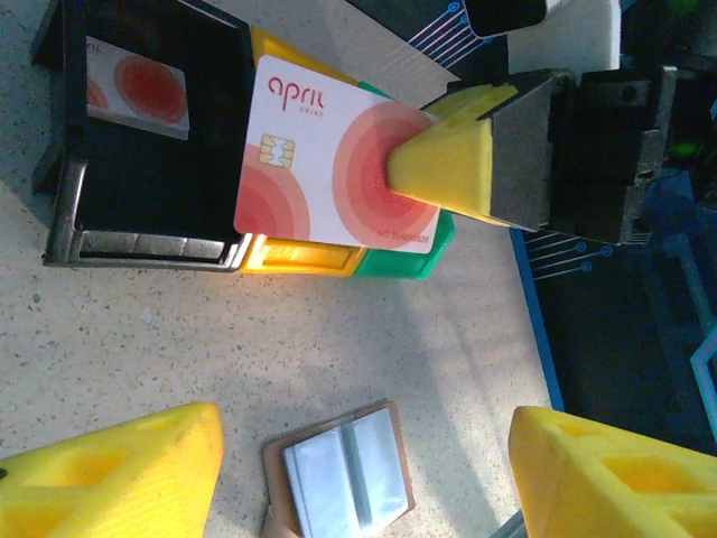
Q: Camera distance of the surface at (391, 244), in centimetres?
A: 17.2 centimetres.
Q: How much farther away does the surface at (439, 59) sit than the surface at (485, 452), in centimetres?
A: 20.0 centimetres.
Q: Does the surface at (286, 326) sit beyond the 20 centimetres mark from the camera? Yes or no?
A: Yes.
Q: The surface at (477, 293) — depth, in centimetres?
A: 64.5 centimetres.
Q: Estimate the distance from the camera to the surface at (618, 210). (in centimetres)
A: 16.9 centimetres.
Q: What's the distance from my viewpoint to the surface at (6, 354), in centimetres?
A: 23.6 centimetres.
